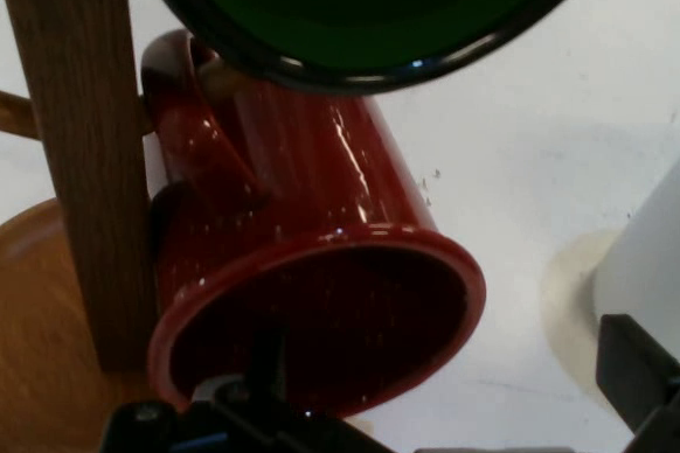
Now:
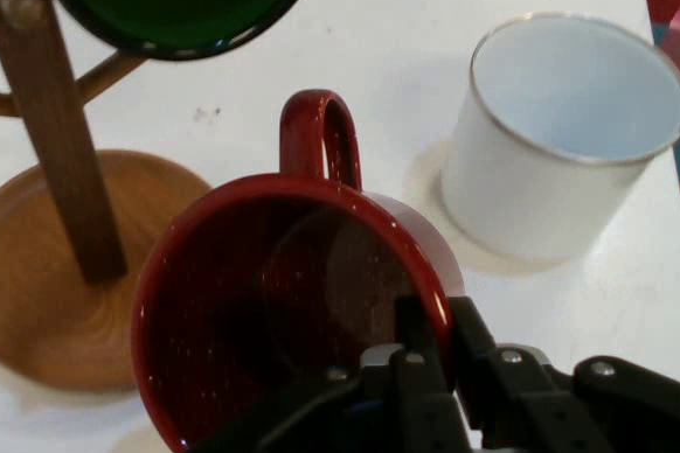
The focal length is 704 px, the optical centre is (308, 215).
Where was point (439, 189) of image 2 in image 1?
[591, 296]
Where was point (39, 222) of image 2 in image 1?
[55, 271]
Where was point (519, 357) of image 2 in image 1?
on the gripper
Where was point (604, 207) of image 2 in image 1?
out of view
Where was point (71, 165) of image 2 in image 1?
[108, 217]
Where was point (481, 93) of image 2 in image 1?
out of view
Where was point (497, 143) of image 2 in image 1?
out of view
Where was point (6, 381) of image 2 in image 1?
out of view
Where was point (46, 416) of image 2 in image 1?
out of view
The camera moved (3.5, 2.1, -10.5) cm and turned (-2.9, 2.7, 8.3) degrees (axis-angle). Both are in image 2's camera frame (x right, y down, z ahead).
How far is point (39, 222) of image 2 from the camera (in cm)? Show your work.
Match in image 1: (55, 271)
Lens distortion: small
Without the rotation = (55, 271) rotated by (2.9, -2.7, -8.3) degrees = (26, 275)
Parallax in y = 275 - 222 = 53 px
Pixels from centre = 275 - 215 = 60 px
Depth = (focal length * move down - pixels from centre * move ahead) / parallax = (704 * 2.1 - 60 * (-10.5)) / 53 = (1478.4 - (-630)) / 53 = 2108.4 / 53 = 39.8 cm
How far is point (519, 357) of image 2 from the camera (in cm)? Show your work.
Match in image 1: it moves with the camera, so can't triangulate
Depth ~ 14.0 cm
